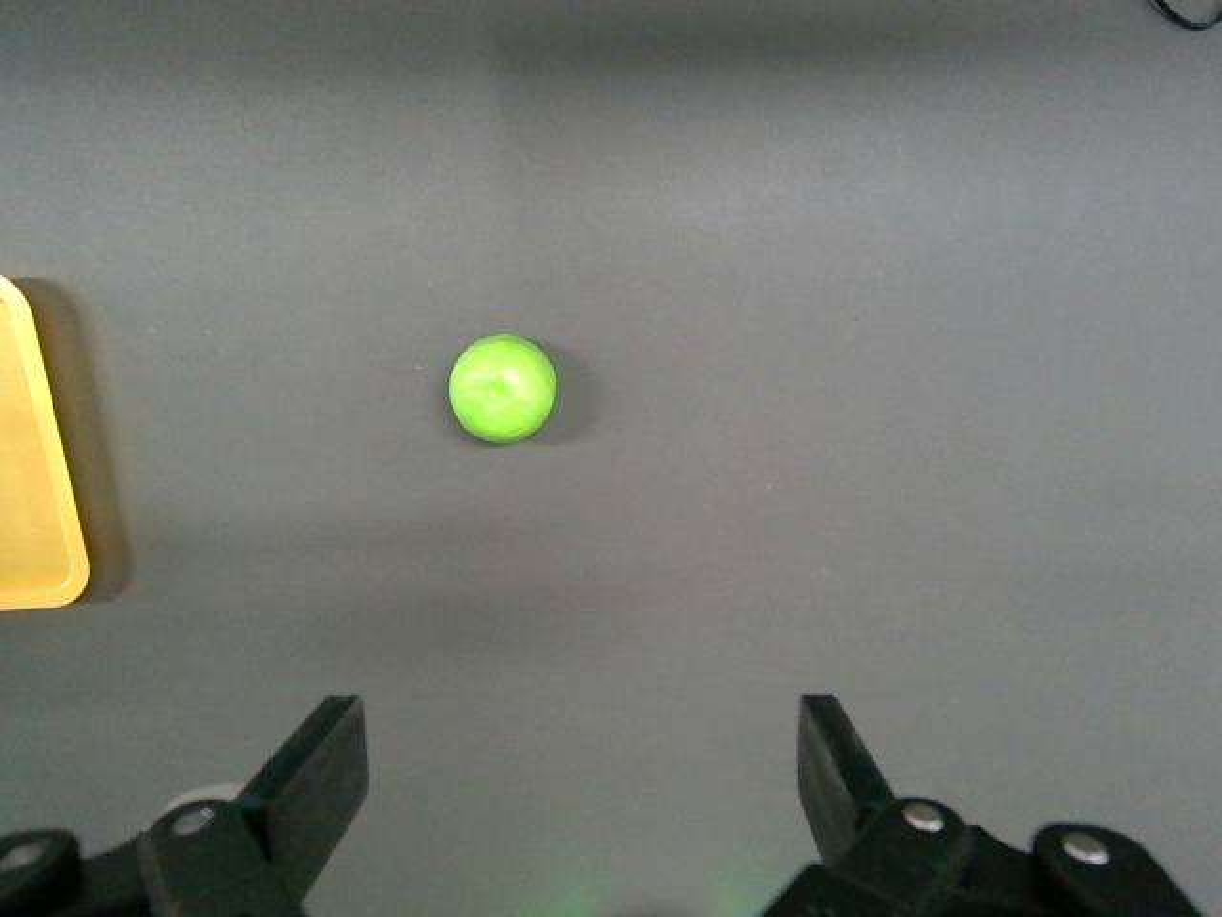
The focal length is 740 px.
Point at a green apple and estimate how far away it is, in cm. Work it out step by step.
Position in the image: (505, 386)
Endpoints: (447, 389), (556, 389)
Size in pixels = 556 − 447 = 109 px
Real size ≈ 7.5 cm
Depth = focal length × real size / size in pixels = 740 × 7.5 / 109 = 50.9 cm
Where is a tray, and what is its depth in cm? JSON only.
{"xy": [29, 478], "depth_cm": 58.9}
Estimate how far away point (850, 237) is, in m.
0.55
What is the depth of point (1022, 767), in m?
0.64
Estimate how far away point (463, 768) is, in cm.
64.5
